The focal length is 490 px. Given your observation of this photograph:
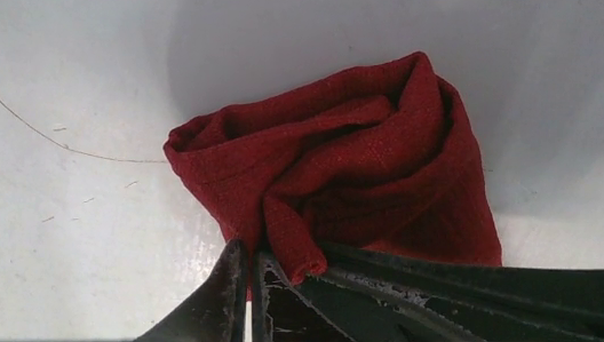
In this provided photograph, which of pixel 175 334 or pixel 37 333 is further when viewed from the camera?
pixel 37 333

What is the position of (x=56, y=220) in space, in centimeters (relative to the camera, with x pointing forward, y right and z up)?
(16.6, -8.7, -1.7)

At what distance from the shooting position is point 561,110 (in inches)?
6.43

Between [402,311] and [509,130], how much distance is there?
0.247ft

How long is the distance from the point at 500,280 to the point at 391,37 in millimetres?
71

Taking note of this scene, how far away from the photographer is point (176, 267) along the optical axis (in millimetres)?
187

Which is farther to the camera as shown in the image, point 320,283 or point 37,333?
point 37,333

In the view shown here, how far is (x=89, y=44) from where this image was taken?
131mm

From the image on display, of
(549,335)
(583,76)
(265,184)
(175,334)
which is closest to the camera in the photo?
(175,334)

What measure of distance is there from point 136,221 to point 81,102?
4.9 cm

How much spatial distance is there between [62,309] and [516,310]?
0.562ft

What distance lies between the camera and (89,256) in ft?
0.587

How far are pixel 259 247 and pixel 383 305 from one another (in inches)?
1.44

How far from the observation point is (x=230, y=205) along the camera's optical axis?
0.435ft

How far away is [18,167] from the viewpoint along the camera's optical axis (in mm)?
152

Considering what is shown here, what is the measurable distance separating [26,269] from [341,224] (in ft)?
0.407

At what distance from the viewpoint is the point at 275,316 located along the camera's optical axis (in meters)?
0.087

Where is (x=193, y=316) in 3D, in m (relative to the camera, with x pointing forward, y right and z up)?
(0.086, -0.020, -0.026)

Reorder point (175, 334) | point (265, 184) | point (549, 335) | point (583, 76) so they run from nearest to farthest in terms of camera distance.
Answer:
point (175, 334)
point (549, 335)
point (265, 184)
point (583, 76)

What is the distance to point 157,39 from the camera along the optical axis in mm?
133

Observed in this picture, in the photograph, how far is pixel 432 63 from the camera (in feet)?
0.484

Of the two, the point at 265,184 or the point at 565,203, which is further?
the point at 565,203

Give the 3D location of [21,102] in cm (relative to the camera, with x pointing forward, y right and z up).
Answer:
(13.8, -8.3, 2.0)
